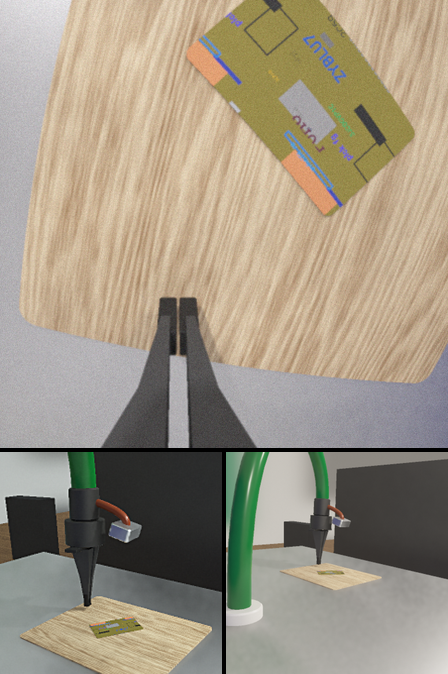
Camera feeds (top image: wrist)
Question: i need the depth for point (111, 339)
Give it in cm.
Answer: 17.0

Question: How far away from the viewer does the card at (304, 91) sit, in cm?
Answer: 14.8

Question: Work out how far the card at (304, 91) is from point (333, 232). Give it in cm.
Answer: 5.9

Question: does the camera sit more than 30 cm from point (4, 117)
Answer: Nope.

